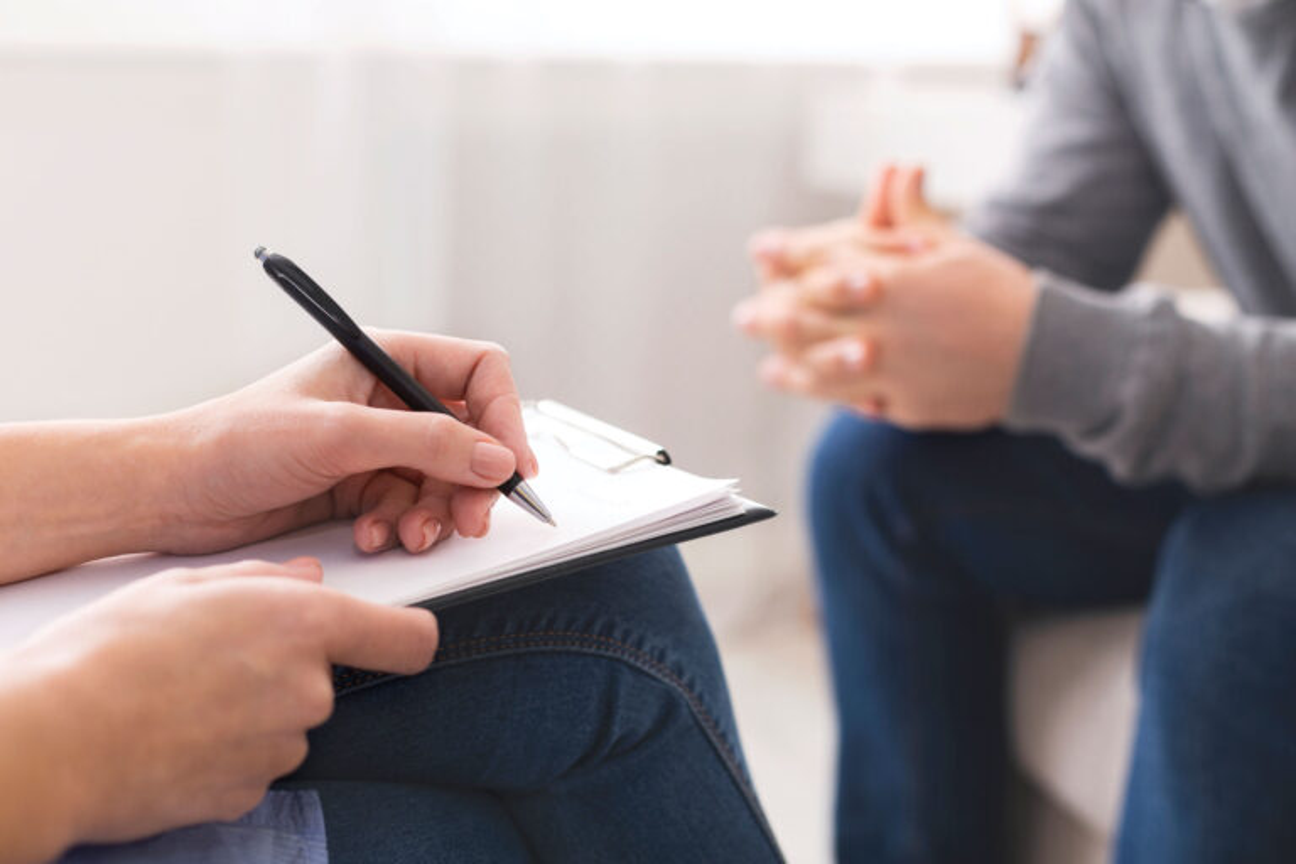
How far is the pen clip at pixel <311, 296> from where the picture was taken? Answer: 67.2 cm
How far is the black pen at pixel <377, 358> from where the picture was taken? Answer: 69.4 cm
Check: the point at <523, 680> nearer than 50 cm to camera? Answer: no
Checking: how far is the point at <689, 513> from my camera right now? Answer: 67.2 cm
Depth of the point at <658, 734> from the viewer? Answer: 71.4 cm
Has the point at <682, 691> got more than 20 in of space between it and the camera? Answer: yes
